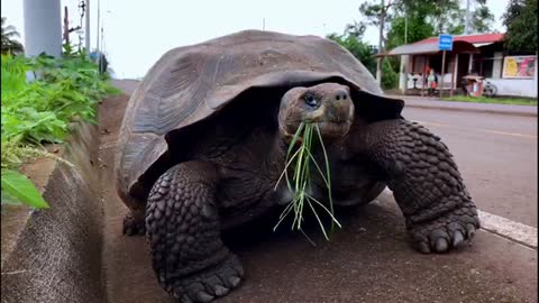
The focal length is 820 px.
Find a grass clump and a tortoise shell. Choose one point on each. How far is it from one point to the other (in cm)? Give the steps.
Grass clump: pixel (305, 178), depth ≈ 220.2 cm
Tortoise shell: pixel (219, 86), depth ≈ 249.9 cm
Gap across the image ≈ 37.0 cm
Depth gap = 249.9 - 220.2 = 29.7 cm
Total distance = √(gap across the image² + depth gap²) = √(37.0² + 29.7²) = 47.4 cm
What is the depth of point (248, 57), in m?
2.598
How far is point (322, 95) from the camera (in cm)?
207.8
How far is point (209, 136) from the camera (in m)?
2.506
